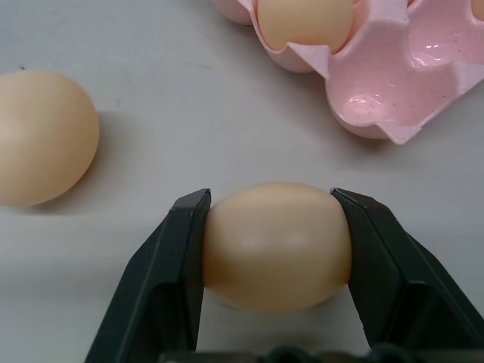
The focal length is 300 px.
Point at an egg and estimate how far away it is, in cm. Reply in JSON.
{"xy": [277, 243], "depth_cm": 7.9}
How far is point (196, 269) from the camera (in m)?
0.075
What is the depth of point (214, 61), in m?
0.148
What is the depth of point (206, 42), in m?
0.154
